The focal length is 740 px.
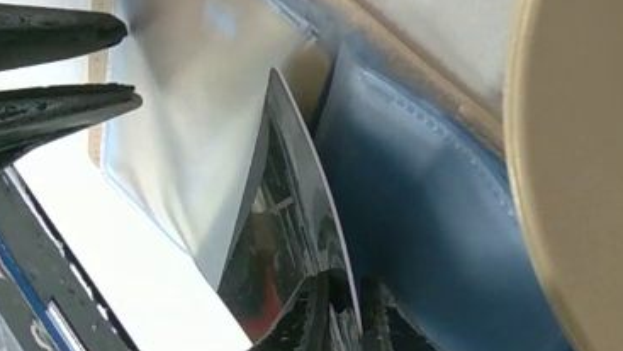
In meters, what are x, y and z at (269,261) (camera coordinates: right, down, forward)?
(-0.009, 0.020, 0.168)

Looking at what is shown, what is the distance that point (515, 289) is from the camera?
117mm

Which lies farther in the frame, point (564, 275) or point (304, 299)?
point (304, 299)

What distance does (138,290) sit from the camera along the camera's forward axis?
0.837 ft

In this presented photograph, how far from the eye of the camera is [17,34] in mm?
154

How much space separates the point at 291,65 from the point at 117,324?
173mm

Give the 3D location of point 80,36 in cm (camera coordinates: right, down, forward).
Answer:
(-5.0, -3.0, 16.4)

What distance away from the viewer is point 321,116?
0.14 m

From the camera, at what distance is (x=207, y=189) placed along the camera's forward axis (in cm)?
18.0

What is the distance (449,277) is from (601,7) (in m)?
0.07

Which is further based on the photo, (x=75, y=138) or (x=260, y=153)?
(x=75, y=138)

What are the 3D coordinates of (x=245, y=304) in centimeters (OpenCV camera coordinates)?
(-1.6, 3.3, 18.5)

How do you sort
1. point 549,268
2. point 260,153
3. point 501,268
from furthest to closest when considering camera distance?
point 260,153 > point 501,268 > point 549,268

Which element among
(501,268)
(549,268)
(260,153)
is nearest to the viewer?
(549,268)

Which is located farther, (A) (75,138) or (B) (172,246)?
(A) (75,138)

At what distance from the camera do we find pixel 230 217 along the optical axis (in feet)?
0.58

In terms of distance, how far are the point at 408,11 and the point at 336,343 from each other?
65 millimetres

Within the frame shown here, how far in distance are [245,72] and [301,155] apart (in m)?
0.02

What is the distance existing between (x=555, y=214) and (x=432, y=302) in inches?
2.71

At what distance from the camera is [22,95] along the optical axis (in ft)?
0.50

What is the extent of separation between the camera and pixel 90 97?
161 mm

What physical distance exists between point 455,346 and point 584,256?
2.68 inches

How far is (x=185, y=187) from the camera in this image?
18.8 cm
